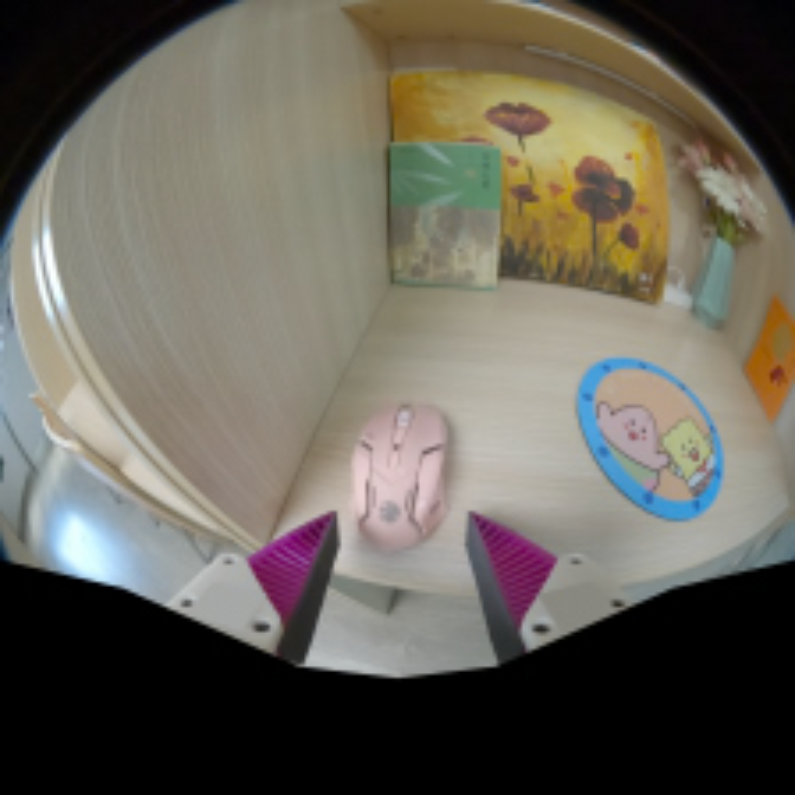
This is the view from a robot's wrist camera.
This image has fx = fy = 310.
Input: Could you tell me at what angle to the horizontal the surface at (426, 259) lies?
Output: 75°.
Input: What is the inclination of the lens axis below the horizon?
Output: 45°.
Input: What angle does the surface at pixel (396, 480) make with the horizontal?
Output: 11°.
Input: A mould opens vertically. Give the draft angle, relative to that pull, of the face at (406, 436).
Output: 80°.
